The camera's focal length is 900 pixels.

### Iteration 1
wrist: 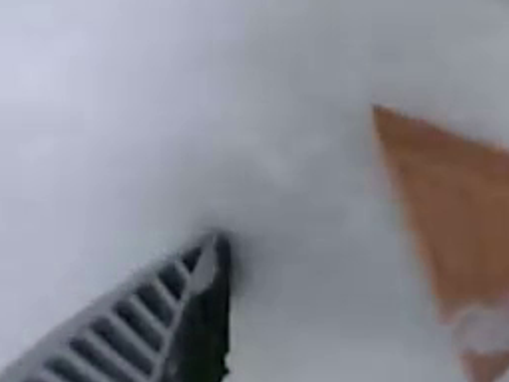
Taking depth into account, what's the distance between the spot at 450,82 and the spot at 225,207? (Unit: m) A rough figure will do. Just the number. 0.03
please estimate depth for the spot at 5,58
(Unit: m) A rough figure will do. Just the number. 0.09

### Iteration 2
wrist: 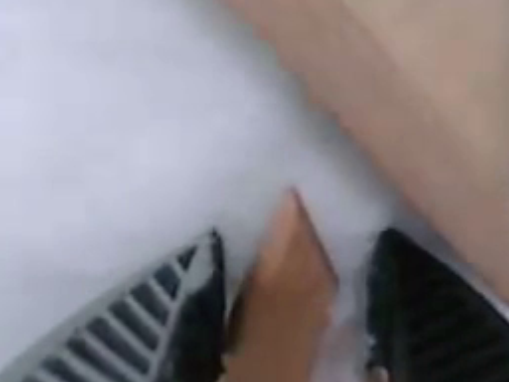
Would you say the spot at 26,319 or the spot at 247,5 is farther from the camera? spot at 26,319

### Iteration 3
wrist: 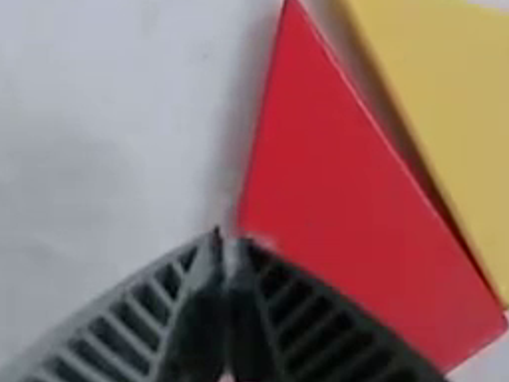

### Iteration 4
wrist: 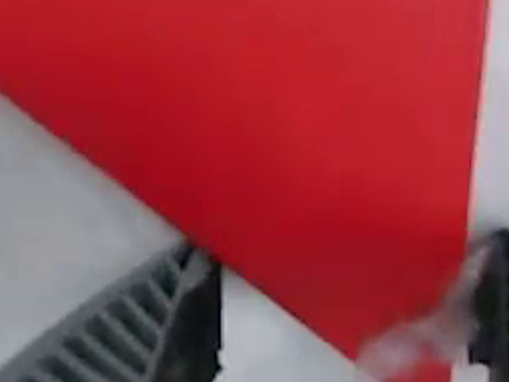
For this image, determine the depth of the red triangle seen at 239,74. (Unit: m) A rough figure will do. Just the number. 0.10
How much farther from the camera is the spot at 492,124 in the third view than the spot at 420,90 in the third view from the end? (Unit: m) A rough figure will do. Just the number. 0.04
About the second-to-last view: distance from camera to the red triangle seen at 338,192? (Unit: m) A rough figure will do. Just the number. 0.15
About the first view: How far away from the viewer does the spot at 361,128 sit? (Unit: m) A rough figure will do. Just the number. 0.10
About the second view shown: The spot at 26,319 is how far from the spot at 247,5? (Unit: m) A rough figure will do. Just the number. 0.05
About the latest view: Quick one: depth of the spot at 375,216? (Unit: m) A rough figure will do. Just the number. 0.11
